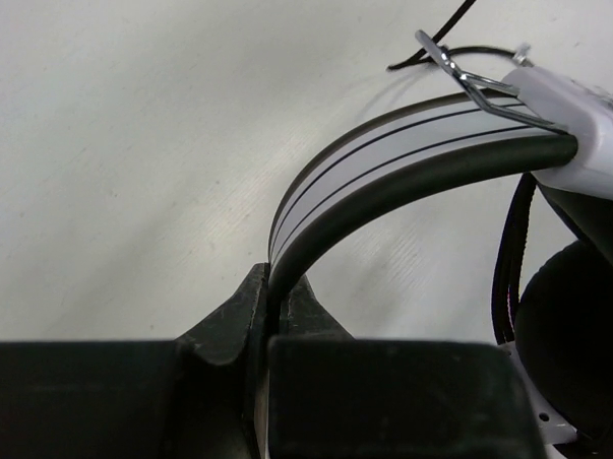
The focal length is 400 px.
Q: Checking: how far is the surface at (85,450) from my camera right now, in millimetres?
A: The surface at (85,450) sits about 28 millimetres away.
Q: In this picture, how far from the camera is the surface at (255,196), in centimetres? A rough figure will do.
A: Somewhere near 36 centimetres.
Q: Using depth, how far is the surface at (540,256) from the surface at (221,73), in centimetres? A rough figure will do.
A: 36 centimetres
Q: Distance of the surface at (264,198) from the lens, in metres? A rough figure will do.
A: 0.36 metres or so.
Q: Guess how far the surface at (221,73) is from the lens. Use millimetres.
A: Around 367 millimetres.
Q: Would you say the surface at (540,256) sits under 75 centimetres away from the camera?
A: yes
